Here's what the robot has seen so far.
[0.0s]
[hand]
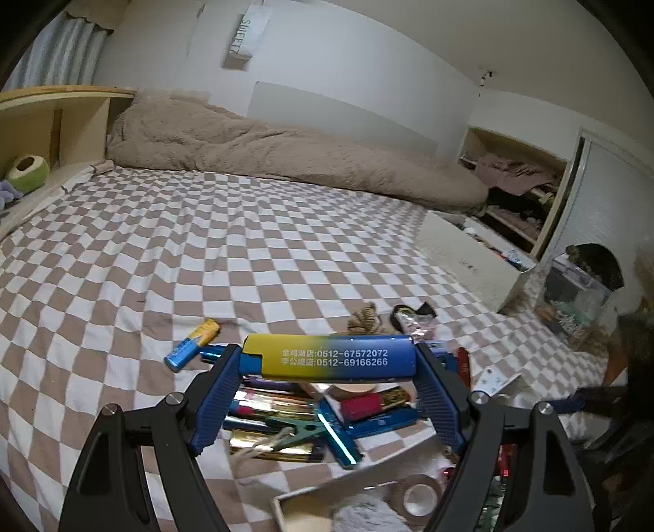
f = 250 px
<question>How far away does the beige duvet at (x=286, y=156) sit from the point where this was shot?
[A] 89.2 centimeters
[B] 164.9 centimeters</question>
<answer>[A]</answer>
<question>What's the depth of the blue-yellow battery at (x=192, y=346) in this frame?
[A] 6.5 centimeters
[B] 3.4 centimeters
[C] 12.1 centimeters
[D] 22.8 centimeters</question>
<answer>[D]</answer>
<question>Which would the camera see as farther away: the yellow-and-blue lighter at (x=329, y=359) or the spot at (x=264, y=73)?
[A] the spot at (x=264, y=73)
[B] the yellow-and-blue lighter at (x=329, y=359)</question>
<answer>[A]</answer>
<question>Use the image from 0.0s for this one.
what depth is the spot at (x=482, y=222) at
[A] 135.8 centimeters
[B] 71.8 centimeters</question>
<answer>[A]</answer>
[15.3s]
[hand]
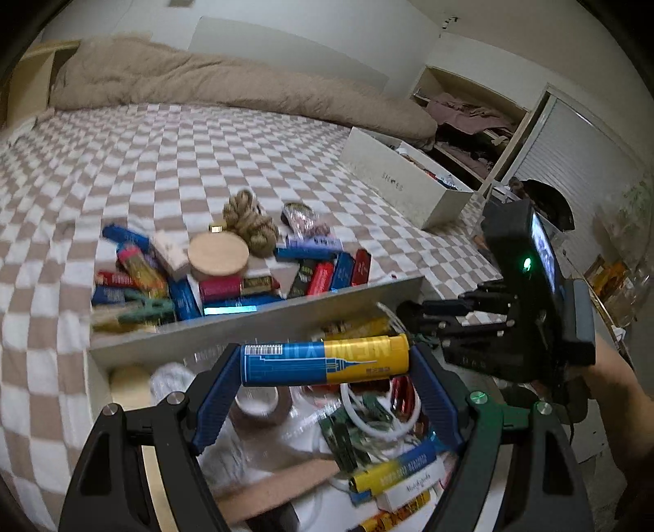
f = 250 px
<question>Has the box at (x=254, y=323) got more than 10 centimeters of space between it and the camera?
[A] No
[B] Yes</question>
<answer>[B]</answer>
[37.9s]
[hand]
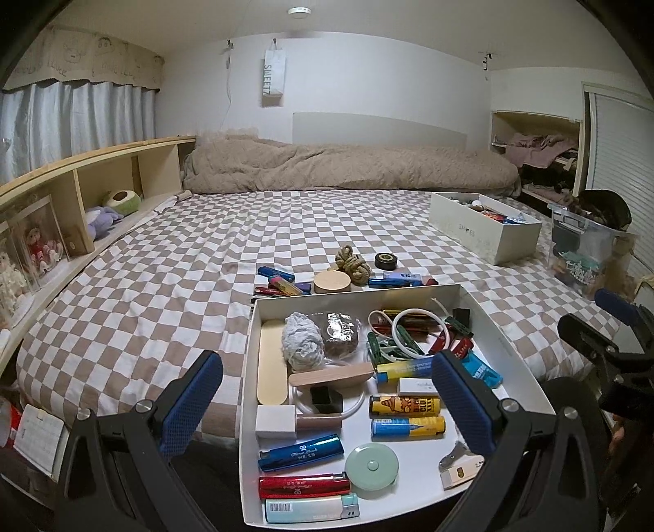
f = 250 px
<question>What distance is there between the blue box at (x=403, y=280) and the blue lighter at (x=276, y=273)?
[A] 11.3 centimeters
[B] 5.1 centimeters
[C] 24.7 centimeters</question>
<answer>[C]</answer>
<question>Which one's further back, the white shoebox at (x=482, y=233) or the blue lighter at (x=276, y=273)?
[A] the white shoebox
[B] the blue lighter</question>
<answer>[A]</answer>
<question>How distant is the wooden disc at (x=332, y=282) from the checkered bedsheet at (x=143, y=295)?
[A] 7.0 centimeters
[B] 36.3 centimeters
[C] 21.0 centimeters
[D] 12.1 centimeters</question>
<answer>[B]</answer>
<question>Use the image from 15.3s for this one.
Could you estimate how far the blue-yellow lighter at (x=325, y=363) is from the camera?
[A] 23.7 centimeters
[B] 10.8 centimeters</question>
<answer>[B]</answer>
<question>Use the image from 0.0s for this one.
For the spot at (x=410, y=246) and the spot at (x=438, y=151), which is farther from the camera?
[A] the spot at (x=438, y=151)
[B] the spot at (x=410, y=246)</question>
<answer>[A]</answer>
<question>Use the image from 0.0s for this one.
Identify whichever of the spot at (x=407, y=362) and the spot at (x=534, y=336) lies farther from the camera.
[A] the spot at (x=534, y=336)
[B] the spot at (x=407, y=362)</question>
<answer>[A]</answer>
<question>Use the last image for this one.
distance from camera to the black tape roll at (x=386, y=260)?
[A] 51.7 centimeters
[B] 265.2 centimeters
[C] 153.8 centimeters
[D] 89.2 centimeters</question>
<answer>[A]</answer>
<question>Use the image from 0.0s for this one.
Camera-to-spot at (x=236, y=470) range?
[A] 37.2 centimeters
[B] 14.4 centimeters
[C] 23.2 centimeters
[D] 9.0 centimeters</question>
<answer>[B]</answer>
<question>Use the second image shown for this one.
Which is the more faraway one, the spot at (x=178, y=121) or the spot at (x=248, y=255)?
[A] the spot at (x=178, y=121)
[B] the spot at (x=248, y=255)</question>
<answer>[A]</answer>
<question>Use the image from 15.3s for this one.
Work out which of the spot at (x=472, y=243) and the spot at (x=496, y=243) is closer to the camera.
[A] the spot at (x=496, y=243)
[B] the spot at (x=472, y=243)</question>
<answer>[A]</answer>
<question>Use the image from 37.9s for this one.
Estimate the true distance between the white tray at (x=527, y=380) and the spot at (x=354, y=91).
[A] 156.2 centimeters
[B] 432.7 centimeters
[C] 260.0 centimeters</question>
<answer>[A]</answer>
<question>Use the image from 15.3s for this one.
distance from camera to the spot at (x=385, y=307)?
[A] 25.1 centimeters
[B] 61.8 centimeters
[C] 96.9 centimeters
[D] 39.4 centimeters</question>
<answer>[A]</answer>
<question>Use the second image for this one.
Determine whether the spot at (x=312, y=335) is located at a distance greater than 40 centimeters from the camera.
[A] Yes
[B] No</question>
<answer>[B]</answer>
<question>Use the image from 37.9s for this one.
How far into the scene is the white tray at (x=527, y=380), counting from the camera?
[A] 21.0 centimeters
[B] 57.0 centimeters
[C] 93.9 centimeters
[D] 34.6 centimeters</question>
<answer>[A]</answer>
